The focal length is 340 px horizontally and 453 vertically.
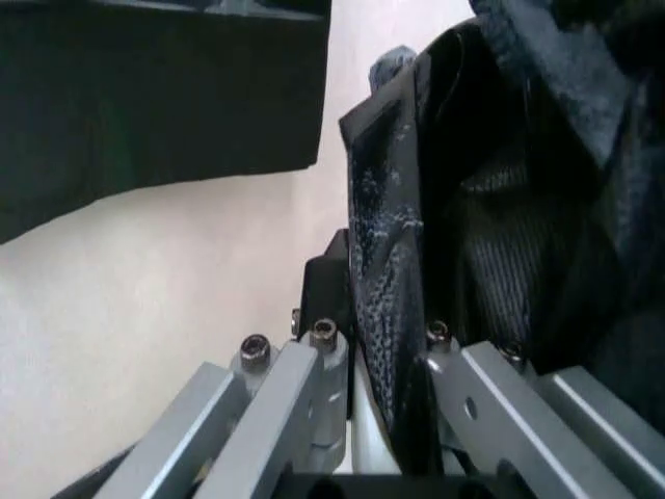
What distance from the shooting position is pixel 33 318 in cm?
33.1

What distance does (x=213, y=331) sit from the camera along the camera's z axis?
0.491 m

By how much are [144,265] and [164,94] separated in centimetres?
16.3

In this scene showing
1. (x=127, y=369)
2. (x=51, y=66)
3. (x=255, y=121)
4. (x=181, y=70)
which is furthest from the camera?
(x=127, y=369)

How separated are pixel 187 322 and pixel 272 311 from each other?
0.468 ft

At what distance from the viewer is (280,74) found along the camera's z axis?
0.333 m

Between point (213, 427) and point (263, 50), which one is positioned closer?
point (213, 427)

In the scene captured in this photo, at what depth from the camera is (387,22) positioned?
0.469m

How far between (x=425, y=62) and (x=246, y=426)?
116 mm

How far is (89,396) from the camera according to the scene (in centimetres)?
40.4

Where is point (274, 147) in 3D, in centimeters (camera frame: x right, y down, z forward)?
(-6.0, -8.6, 36.8)

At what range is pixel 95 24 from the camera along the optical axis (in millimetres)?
242

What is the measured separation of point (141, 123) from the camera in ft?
0.953

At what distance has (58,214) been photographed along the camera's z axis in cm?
28.4

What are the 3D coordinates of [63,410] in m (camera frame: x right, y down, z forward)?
(-0.311, 0.138, 0.390)

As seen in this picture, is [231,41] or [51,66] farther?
[231,41]

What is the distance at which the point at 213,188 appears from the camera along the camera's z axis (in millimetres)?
403

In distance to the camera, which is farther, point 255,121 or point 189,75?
point 255,121

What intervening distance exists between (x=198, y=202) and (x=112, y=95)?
0.458 ft

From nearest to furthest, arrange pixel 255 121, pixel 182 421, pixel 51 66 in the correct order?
pixel 182 421
pixel 51 66
pixel 255 121

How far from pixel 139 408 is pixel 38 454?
0.348 feet

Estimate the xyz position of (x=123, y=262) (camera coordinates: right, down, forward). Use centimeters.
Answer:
(-22.7, 0.8, 36.7)

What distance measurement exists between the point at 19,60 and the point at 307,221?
0.354 metres
